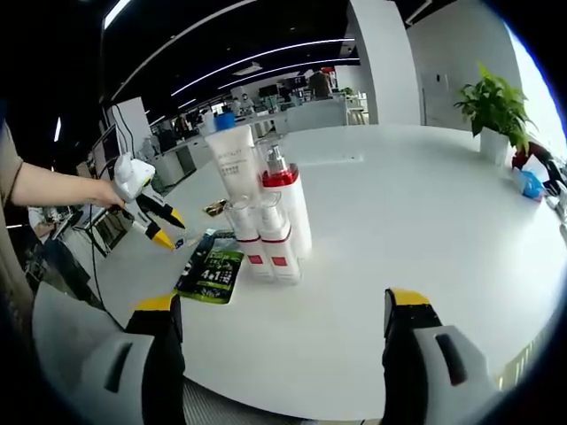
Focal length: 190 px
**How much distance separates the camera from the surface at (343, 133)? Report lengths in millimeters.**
825 millimeters.

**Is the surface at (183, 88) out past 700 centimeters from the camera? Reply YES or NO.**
NO.

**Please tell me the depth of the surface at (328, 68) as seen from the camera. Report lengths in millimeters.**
4093 millimeters.

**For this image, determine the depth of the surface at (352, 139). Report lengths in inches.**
27.7 inches.

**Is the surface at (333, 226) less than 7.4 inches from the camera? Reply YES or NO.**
NO.

